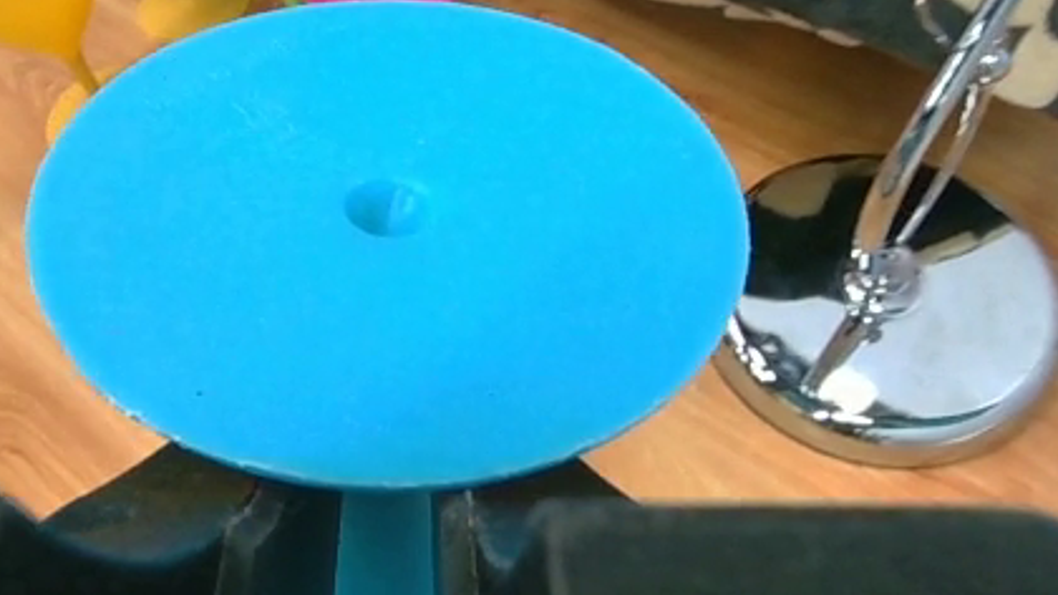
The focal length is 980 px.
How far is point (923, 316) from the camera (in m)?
0.400
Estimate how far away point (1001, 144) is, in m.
0.469
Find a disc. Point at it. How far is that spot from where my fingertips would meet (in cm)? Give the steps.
Where the fingertips would meet: pixel (388, 337), depth ≈ 14.9 cm
Disc: pixel (369, 240), depth ≈ 10.1 cm
Ahead = object depth − fingertip depth = 10.1 − 14.9 = -4.8 cm
Right of the fingertips ≈ 0.0 cm
Down from the fingertips ≈ -1.6 cm
Straight-line distance = √(ahead² + right² + down²) = √((-4.8)² + 0.0² + (-1.6)²) = 5.1 cm
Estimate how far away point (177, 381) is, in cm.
8.7
